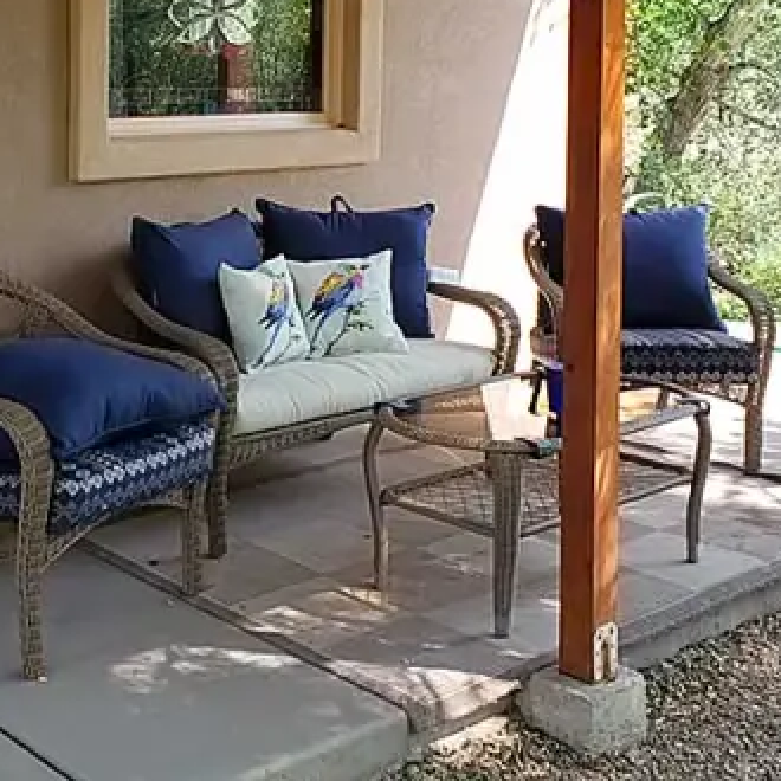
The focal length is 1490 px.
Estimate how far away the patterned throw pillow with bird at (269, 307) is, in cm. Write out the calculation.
Edge pixels: (226, 263), (254, 371)
True size ~ 33.7 cm
Size in pixels = sqrt((254 - 226)**2 + (371 - 263)**2) = 112 px
Depth = focal length * true size / size in pixels = 1490 * 33.7 / 112 = 448.3 cm
